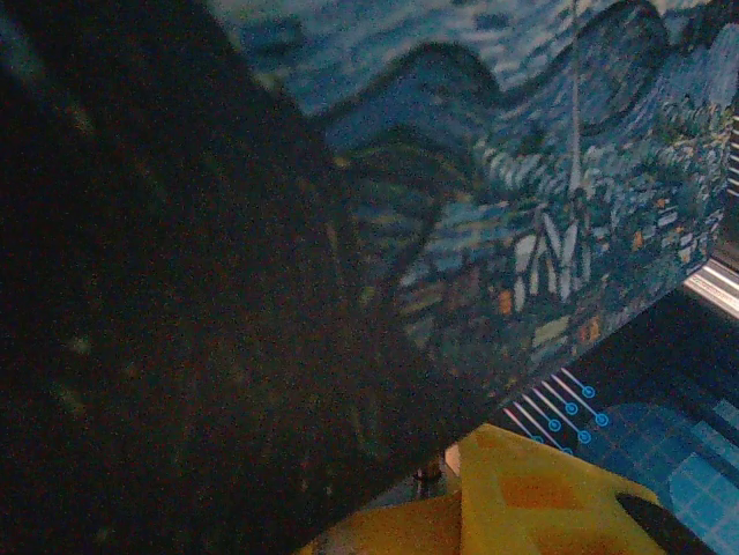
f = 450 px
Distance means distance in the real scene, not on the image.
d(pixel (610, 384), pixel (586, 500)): 722 mm
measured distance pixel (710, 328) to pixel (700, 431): 154 mm
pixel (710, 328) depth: 670 mm
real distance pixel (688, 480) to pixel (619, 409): 117 mm
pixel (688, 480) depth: 607 mm
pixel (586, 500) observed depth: 62 mm
